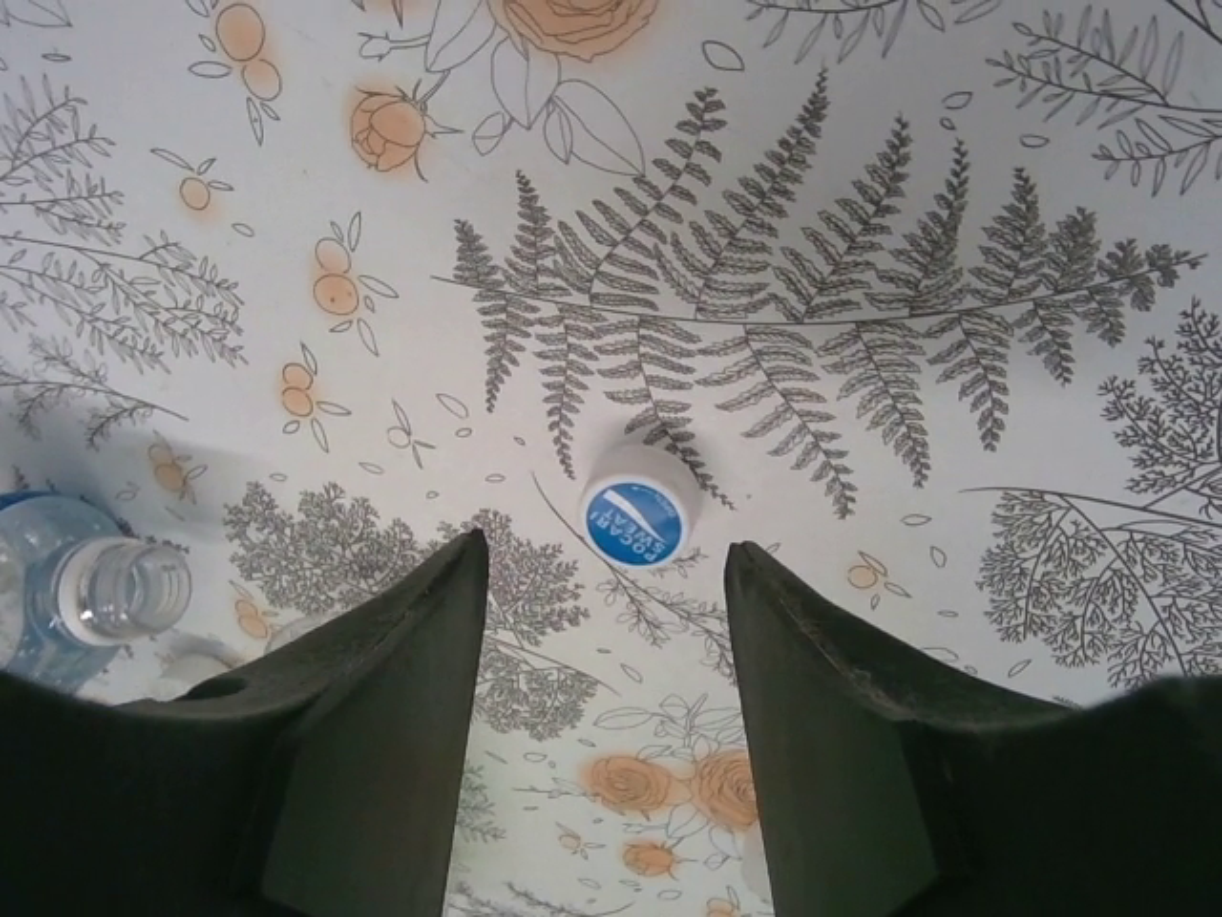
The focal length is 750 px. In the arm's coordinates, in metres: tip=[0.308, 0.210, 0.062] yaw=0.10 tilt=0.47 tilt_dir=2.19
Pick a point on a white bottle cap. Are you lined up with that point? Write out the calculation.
White bottle cap: pixel (642, 495)
Spot straight below the gripper: (652, 454)
Gap right in the picture ≈ -0.001 m
Gap up in the picture ≈ -0.008 m
Picture right, in the arm's axes = (cos(yaw), sin(yaw)) = (cos(0.10), sin(0.10)) = (0.995, 0.100)
Picture up, in the arm's axes = (-sin(yaw), cos(yaw)) = (-0.100, 0.995)
Move = gap right × picture right + gap up × picture up = -0.001 × (0.995, 0.100) + (-0.008) × (-0.100, 0.995) = (0.000, -0.008) m
Goal = tip + move = (0.308, 0.210) + (0.000, -0.008) = (0.308, 0.202) m
Length of the move = √(0.000² + (-0.008)²) = 0.008 m
Lined up (within 0.02 m)? 0.008 < 0.02, so yes
